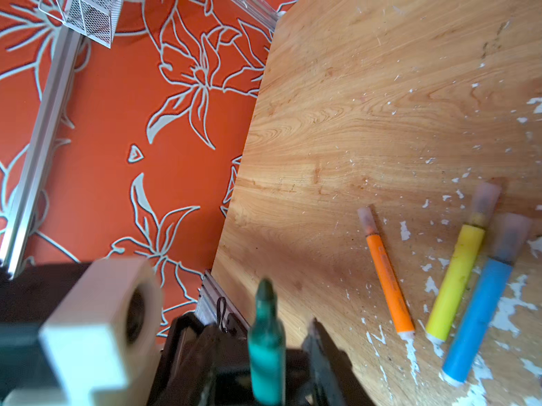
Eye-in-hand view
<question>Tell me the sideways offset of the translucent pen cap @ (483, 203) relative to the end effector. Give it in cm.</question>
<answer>Right by 18.6 cm.</answer>
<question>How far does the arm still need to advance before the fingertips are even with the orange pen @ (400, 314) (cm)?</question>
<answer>9.3 cm.</answer>
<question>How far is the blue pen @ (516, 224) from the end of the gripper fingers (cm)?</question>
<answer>21.0 cm.</answer>
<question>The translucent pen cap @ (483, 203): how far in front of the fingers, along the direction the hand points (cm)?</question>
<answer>11.1 cm.</answer>
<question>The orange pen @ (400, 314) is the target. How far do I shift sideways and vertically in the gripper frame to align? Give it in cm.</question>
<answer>Right by 13.4 cm, then down by 10.6 cm.</answer>
